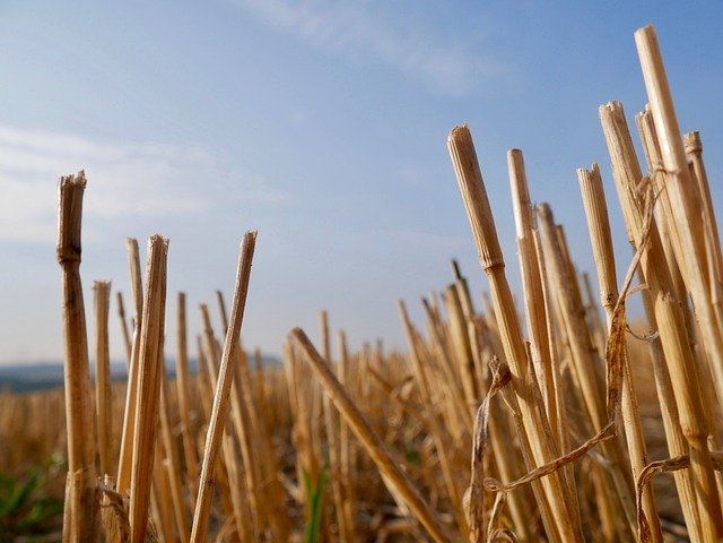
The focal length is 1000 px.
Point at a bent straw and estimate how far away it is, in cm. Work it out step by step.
Pixel: (608, 303)
Edges: (588, 171), (655, 541)
Apparent span = sqrt((655 - 588)^2 + (541 - 171)^2) = 376 px
True span ≈ 8.5 cm
Depth = focal length * true span / apparent span = 1000 * 8.5 / 376 = 22.6 cm
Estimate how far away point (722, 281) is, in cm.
19.3
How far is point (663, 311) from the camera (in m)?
0.209
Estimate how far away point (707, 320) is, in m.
0.190
